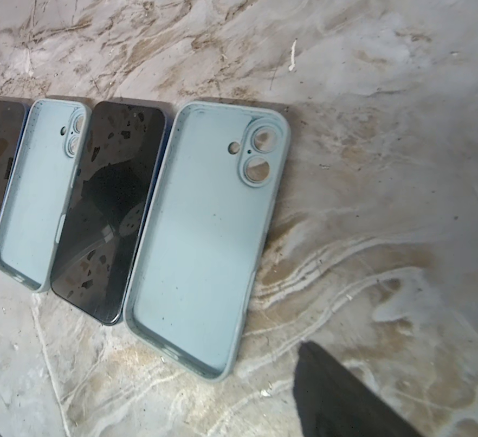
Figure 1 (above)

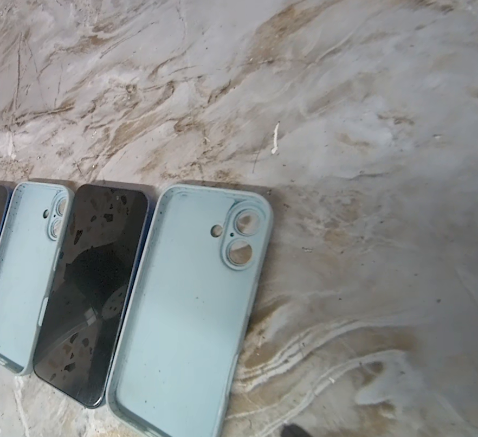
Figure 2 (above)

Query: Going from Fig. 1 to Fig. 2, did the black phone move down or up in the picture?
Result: down
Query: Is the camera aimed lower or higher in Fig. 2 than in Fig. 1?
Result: higher
